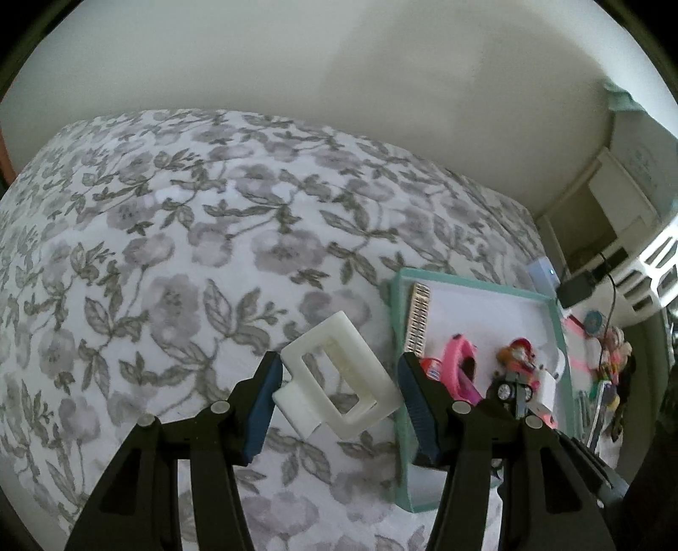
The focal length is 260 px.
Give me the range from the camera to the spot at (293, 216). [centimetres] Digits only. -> 28.2
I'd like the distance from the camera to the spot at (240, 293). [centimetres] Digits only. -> 23.0
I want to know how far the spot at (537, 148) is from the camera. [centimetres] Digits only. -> 37.3
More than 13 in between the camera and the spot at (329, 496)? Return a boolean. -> false
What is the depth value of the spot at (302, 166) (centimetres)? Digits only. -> 32.8
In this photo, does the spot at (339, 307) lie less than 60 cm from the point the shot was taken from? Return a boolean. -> true
